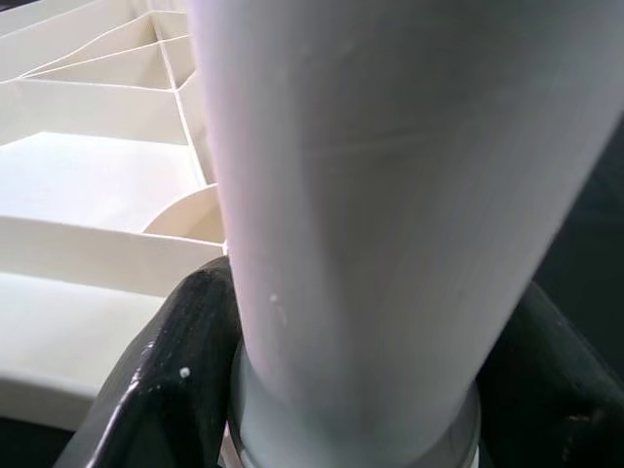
How far does the camera sit from the point at (212,267)? Give it in centimeters. No need to be exact. Leave out the unit.
Answer: 7
The point at (221,287) is it farther from camera than the point at (421,44)? Yes or no?
Answer: Yes
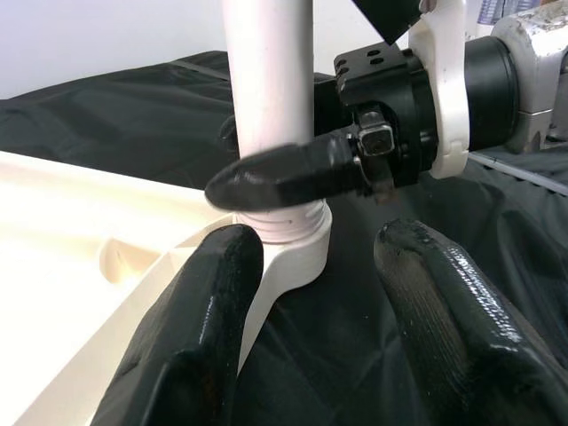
How far does the camera sit from the point at (357,373)? Give it in centimeters. No need to be exact. Leave out the unit.
Answer: 16
The point at (448,285) is it farther from camera than the point at (429,123)? Yes or no?
Answer: No
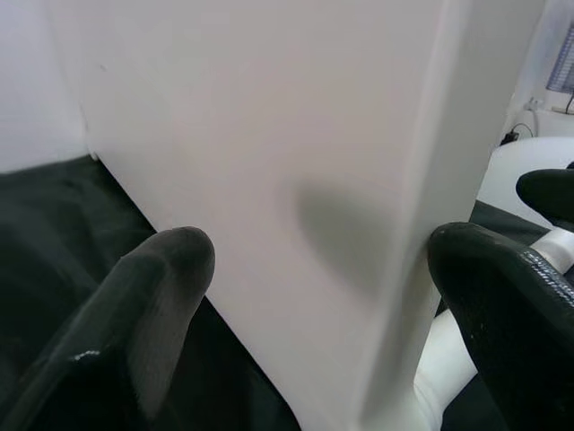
How far does the camera sit from the point at (381,171)? Give it in centimeters. No need to be exact. Leave out the unit.
Answer: 9
The point at (395,376) is it farther from camera than the point at (404,54)? Yes or no?
Answer: Yes
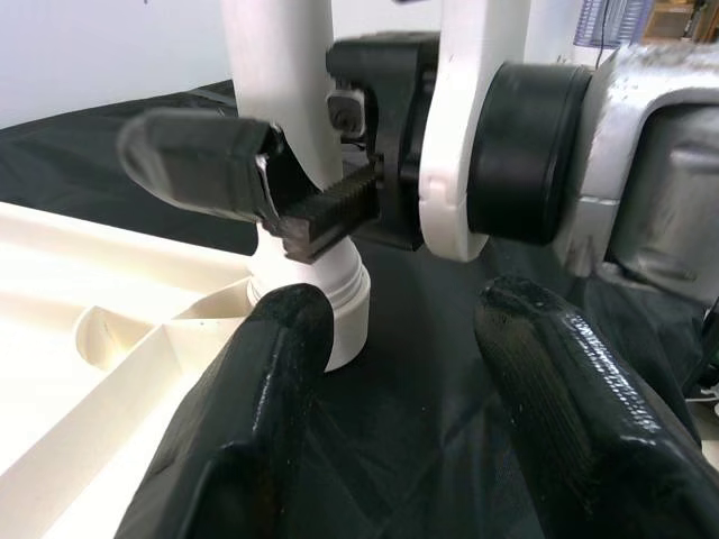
How far does the camera sit from the point at (684,164)? Give it in centimeters. No need to be exact. Leave out the unit.
Answer: 8
The point at (388,189) is it farther from camera than the point at (391,392)? Yes or no?
Answer: No
